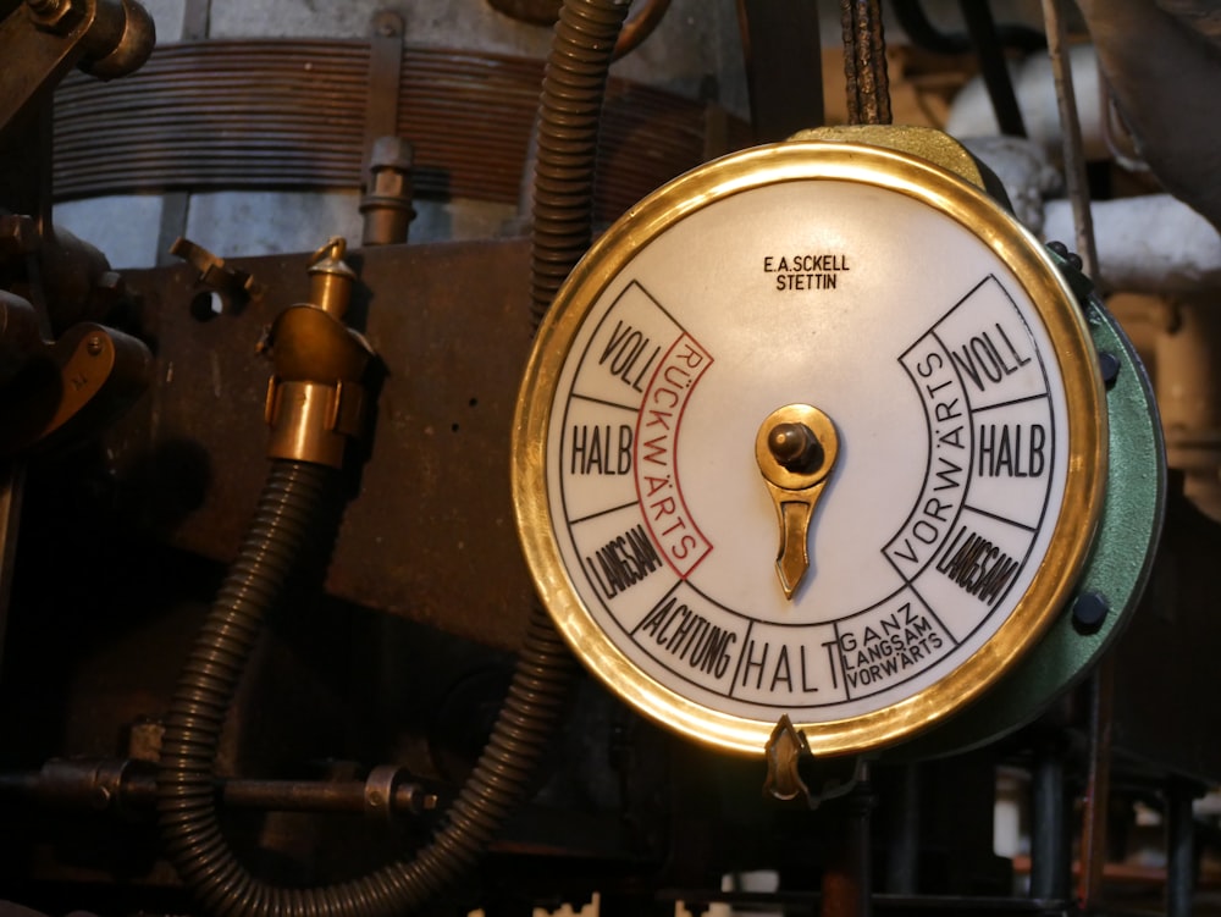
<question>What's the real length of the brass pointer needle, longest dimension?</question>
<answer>0.10 m</answer>
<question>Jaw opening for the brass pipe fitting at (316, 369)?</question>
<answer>0.05 m</answer>
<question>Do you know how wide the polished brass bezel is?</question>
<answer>0.31 m</answer>
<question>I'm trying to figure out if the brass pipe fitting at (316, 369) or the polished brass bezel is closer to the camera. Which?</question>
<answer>the polished brass bezel</answer>
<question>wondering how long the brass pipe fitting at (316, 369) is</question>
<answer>0.13 m</answer>
